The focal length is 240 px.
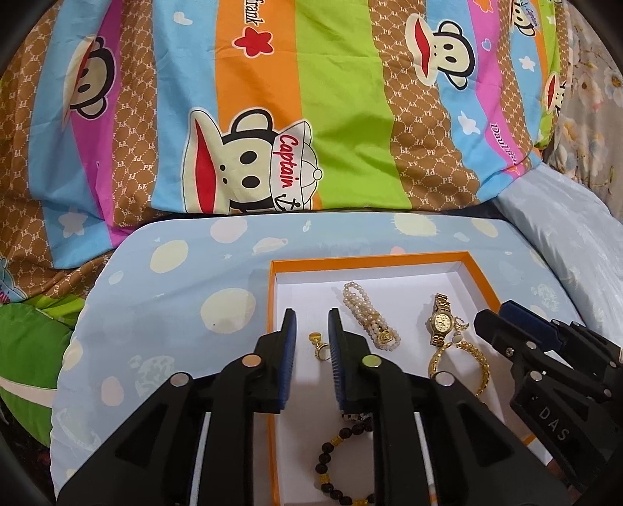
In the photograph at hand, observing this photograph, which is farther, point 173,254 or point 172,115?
point 172,115

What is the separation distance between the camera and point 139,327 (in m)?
0.18

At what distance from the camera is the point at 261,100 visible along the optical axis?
0.30 metres

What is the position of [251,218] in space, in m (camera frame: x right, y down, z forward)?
(-0.076, -0.043, 0.296)

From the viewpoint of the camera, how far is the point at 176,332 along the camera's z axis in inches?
7.03

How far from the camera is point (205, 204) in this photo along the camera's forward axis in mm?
328

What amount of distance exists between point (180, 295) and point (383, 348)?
0.19m

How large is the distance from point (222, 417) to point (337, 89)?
0.41 meters

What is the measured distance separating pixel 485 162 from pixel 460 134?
0.242 feet

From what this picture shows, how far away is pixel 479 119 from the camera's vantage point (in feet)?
1.23

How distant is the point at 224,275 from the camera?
0.748 feet

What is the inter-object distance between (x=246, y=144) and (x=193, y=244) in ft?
0.53

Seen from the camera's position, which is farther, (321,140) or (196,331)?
(321,140)

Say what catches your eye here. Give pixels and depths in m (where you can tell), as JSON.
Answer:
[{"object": "dark bead bracelet", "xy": [335, 459]}, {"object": "orange-rimmed white box", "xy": [370, 262], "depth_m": 0.216}, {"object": "pearl bracelet", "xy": [370, 315]}, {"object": "white stone", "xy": [321, 346], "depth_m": 0.177}, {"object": "blue pillow", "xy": [175, 304], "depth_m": 0.200}, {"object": "green cushion", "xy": [27, 350]}]

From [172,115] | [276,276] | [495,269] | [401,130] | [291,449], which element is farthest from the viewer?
[401,130]

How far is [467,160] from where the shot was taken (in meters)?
0.35

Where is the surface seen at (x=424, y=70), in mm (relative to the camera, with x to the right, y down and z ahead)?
(227, -366, 337)

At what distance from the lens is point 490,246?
0.27m
